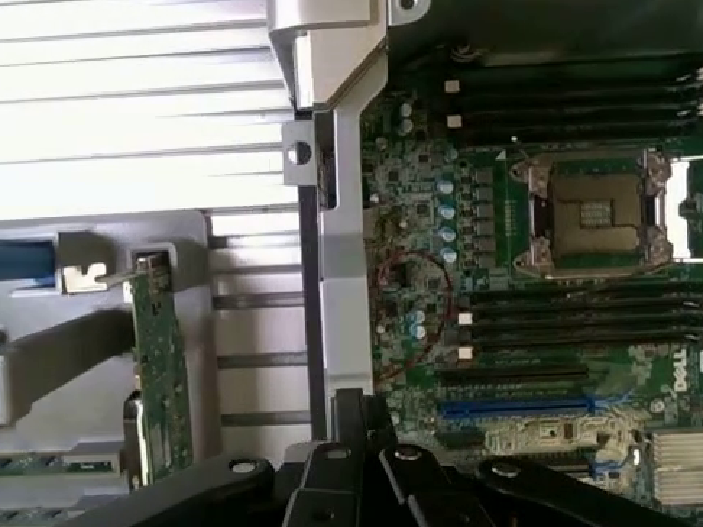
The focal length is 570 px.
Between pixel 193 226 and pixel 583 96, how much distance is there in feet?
0.833

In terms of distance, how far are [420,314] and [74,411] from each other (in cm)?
23.5

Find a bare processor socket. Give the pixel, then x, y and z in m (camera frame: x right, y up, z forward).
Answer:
(593, 212), at (0.146, 0.031, 0.352)

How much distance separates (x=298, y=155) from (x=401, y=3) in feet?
0.211

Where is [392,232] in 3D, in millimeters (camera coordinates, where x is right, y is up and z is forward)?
(25, 19, 350)

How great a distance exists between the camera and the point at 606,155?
35.2 centimetres

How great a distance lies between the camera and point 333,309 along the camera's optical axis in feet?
0.660

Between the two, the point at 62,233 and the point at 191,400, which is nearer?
the point at 62,233

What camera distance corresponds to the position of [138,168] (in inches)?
14.40

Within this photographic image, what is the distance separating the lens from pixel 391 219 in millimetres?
350

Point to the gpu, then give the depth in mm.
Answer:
[164, 371], 315 mm

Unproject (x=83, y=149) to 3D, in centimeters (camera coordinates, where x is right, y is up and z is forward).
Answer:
(-17.7, 7.5, 36.4)

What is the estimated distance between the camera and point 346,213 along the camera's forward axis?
0.705 ft

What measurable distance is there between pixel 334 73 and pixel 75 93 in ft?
0.799

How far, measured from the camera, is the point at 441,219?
1.152ft

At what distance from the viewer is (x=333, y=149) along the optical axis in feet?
0.701

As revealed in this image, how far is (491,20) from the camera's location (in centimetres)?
27.6

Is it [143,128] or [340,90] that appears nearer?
[340,90]

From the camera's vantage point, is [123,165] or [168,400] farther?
[123,165]
